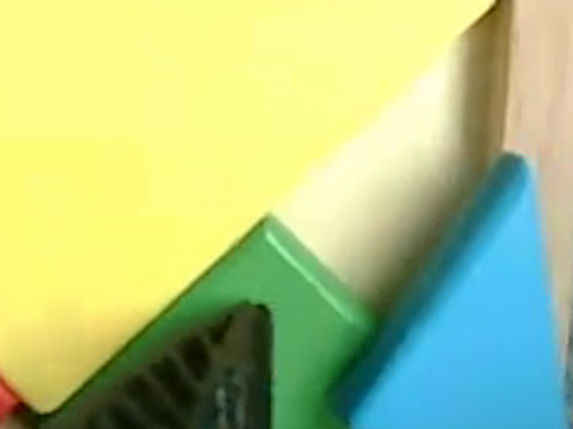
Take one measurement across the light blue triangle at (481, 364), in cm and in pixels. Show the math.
True span ≈ 2.5 cm
Opposite edges: (340, 381), (560, 355)
Span in pixels = √((560 - 340)² + (381 - 355)²) = 222 px
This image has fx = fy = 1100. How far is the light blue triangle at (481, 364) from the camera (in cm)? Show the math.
Distance from the camera = focal length · true span / span in pixels = 1100 · 2.5 / 222 = 12.4 cm
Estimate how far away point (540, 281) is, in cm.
11.9
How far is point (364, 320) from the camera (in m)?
0.125
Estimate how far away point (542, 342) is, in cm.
12.0
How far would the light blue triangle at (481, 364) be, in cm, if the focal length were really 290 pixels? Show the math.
Distance from the camera = focal length · true span / span in pixels = 290 · 2.5 / 222 = 3.3 cm
